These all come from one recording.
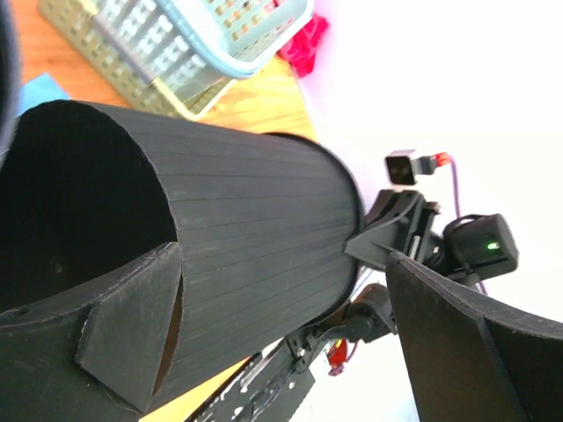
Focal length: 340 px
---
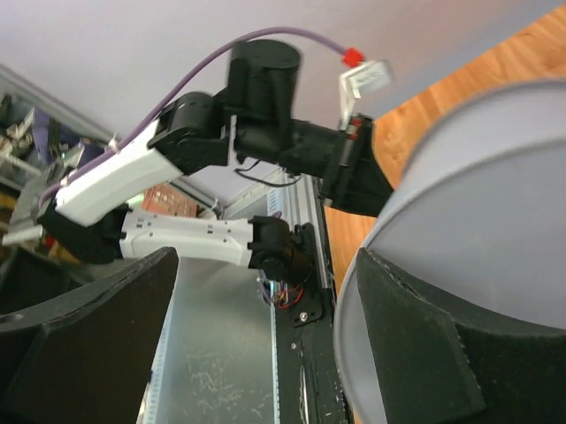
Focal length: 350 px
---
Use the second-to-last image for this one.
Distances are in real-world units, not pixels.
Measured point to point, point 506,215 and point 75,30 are 77.2 centimetres apart.
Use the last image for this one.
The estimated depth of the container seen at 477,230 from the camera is 12.0 centimetres.
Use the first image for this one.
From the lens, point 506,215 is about 68.3 centimetres away.
